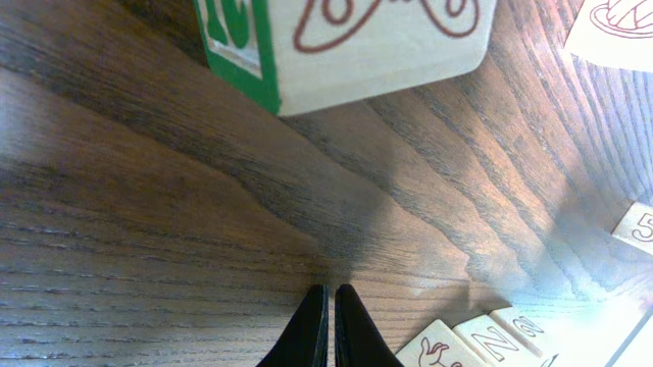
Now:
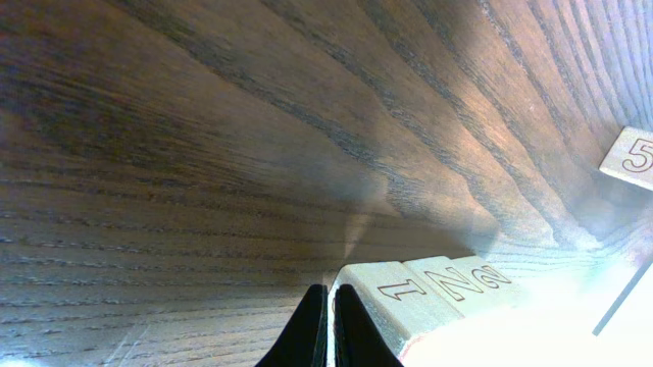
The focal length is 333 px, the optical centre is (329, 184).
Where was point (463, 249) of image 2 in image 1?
[505, 302]
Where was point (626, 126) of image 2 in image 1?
[636, 202]
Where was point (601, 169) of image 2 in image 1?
[613, 235]
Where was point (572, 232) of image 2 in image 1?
[587, 286]
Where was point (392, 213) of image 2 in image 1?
[466, 278]
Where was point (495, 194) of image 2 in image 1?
[533, 260]
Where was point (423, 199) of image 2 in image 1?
[487, 267]
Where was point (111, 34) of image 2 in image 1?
[367, 195]
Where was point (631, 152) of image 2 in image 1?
[639, 224]
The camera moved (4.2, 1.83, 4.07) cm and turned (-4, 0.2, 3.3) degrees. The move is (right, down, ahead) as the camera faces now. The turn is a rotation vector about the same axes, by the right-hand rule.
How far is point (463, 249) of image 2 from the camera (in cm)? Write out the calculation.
In image 1: (505, 302)
Lens distortion: small
Corrected for the turn = (505, 302) rotated by (4, -0.2, -3.3) degrees = (506, 266)
Disparity in x = 506 - 463 = 43 px
Pixels from centre = 506 - 329 = 177 px
Depth = (focal length * move right - pixels from centre * move ahead) / disparity = (333 * 4.2 - 177 * 4.07) / 43 = (1398.6 - 720.39) / 43 = 678.21 / 43 = 15.8 cm
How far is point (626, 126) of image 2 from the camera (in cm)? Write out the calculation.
In image 1: (636, 202)
Lens distortion: small
Corrected for the turn = (636, 202) rotated by (4, -0.2, -3.3) degrees = (634, 161)
Disparity in y = 161 - 126 = 35 px
Pixels from centre = 161 - 184 = -23 px
Depth = (focal length * move down - pixels from centre * move ahead) / disparity = (333 * 1.83 - (-23) * 4.07) / 35 = (609.39 - (-93.61)) / 35 = 703 / 35 = 20.1 cm
